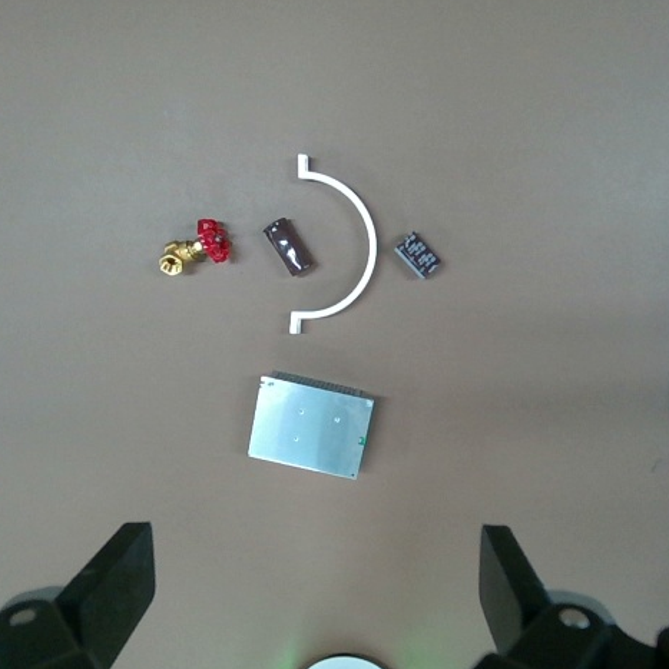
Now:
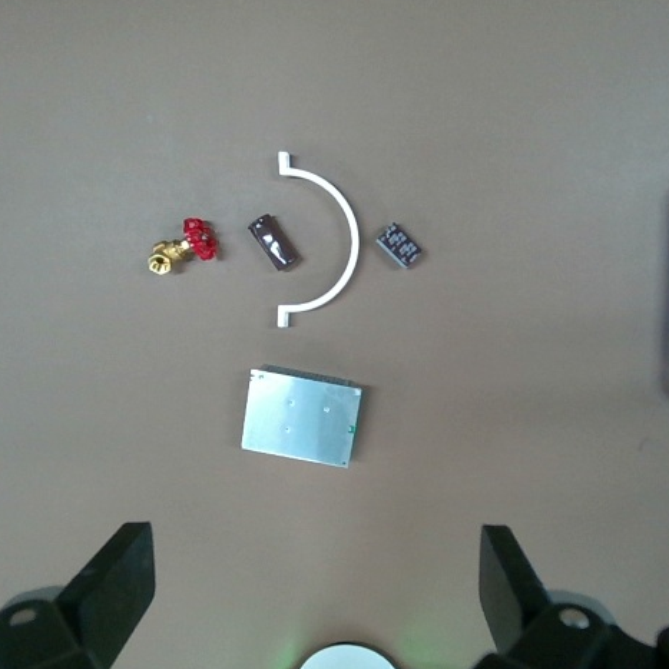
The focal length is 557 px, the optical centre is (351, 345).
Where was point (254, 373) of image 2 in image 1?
[264, 379]
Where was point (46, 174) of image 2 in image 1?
[57, 167]
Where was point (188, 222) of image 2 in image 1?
[202, 223]
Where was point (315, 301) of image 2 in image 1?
[330, 308]
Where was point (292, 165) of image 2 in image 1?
[311, 168]
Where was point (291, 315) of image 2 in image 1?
[304, 322]
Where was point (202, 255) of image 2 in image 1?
[215, 257]
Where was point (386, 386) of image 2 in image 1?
[398, 397]
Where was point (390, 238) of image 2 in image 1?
[409, 247]
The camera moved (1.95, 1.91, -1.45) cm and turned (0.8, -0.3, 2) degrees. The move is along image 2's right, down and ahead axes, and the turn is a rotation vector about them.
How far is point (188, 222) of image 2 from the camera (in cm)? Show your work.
Same point in image 1: (202, 223)
Lens distortion: small
With the camera's turn undone = (202, 223) rotated by (-0.8, 0.3, -2) degrees = (202, 236)
Shift in x = 202 - 188 = 14 px
Pixels from centre = 202 - 351 = -149 px
Depth = (focal length * move right - pixels from centre * move ahead) / shift = (557 * 1.95 - (-149) * (-1.45)) / 14 = (1086.15 - 216.05) / 14 = 870.1 / 14 = 62.1 cm
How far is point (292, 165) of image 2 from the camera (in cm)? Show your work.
Same point in image 1: (311, 168)
Lens distortion: small
With the camera's turn undone = (311, 168) rotated by (-0.8, 0.3, -2) degrees = (308, 178)
Shift in x = 308 - 292 = 16 px
Pixels from centre = 308 - 351 = -43 px
Depth = (focal length * move right - pixels from centre * move ahead) / shift = (557 * 1.95 - (-43) * (-1.45)) / 16 = (1086.15 - 62.35) / 16 = 1023.8 / 16 = 64.0 cm
